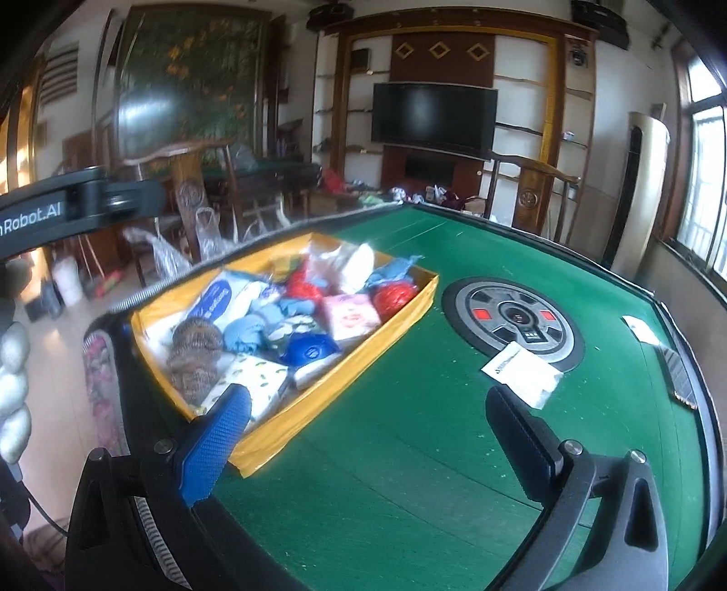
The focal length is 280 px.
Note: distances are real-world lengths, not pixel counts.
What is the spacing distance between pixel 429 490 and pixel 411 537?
0.04m

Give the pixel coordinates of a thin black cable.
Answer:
(45, 515)

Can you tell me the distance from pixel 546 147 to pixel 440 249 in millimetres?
2086

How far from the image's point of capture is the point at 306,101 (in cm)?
264.7

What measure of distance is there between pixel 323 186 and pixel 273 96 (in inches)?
59.96

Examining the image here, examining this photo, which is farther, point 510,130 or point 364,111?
point 364,111

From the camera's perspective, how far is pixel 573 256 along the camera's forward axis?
583mm

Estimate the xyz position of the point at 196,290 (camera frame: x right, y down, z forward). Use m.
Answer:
(-0.215, -0.022, 0.310)

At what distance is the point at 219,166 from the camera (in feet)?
5.28

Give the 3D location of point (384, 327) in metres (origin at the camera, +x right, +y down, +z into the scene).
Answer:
(0.018, 0.018, 0.258)

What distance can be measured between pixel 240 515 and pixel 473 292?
0.40 meters

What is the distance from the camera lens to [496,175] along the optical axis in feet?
3.52

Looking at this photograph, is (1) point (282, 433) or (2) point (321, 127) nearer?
(1) point (282, 433)

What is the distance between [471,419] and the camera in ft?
0.71

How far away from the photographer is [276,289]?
31.7 cm

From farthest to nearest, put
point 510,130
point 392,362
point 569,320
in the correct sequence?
point 510,130 → point 569,320 → point 392,362

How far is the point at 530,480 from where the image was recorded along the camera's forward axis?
60mm

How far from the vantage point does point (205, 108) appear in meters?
2.07
